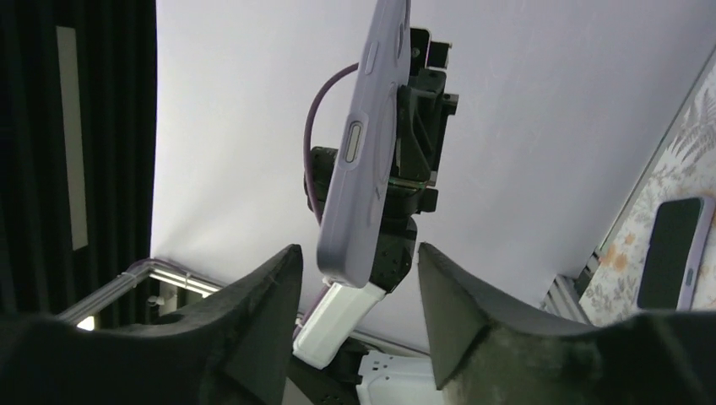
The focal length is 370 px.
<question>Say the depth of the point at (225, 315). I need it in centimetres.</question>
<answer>Around 7.7 centimetres.</answer>
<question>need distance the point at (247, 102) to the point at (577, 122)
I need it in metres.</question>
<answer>About 0.618 metres apart.</answer>
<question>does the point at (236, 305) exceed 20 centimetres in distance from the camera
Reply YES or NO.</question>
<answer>NO.</answer>
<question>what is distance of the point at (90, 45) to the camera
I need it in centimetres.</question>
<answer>178.9 centimetres or so.</answer>
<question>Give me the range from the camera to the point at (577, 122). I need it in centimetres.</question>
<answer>62.9 centimetres or so.</answer>
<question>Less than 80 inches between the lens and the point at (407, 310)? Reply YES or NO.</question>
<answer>YES.</answer>
